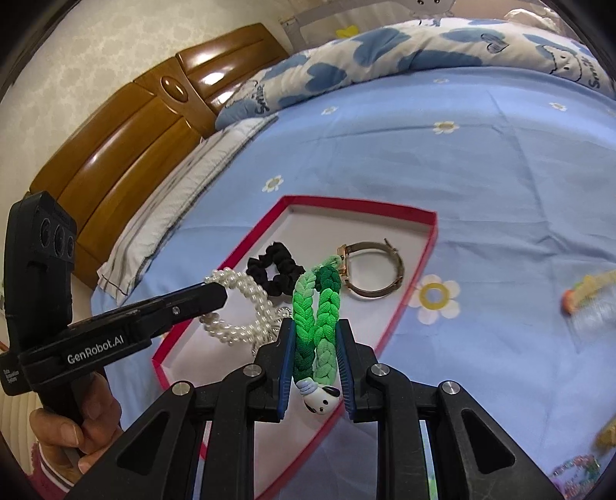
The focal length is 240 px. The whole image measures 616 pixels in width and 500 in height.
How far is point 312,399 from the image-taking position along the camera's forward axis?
0.342 feet

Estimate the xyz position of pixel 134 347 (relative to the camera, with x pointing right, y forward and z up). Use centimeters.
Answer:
(-8.1, 8.0, -3.8)

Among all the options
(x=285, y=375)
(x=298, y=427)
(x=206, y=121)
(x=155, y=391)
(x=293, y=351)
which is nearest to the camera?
(x=285, y=375)

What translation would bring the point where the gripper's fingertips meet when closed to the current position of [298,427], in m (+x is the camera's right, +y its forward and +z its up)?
(-0.012, 0.020, -0.087)

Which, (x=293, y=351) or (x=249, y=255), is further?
(x=249, y=255)

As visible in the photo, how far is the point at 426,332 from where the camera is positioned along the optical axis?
6.23 inches

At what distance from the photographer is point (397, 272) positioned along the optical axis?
201mm

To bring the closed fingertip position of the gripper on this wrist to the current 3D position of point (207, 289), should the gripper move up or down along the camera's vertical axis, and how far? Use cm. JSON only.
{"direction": "up", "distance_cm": 1.9}

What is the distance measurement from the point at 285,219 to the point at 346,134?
0.747ft

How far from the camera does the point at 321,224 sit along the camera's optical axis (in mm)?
285

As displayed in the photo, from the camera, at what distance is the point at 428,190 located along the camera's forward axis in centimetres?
24.0

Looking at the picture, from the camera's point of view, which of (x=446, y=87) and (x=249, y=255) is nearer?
(x=249, y=255)

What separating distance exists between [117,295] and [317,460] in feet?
1.978

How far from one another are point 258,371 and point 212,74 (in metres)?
1.373

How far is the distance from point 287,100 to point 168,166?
1.843 feet

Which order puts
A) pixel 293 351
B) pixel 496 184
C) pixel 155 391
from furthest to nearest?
1. pixel 155 391
2. pixel 496 184
3. pixel 293 351

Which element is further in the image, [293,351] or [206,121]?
[206,121]

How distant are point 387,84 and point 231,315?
70.8 centimetres

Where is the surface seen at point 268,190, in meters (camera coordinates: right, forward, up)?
(-0.079, 0.404, 0.131)

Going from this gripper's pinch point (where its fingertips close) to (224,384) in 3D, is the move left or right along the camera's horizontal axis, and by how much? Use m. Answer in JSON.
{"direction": "left", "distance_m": 0.031}

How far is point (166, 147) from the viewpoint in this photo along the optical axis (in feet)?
2.582

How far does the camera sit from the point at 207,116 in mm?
893

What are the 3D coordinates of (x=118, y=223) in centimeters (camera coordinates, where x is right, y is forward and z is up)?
(-76.3, 69.0, 15.9)

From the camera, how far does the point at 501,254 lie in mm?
159

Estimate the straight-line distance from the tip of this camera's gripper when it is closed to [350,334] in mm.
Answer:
28

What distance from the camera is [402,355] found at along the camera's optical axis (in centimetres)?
15.6

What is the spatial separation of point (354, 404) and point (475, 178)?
0.894 feet
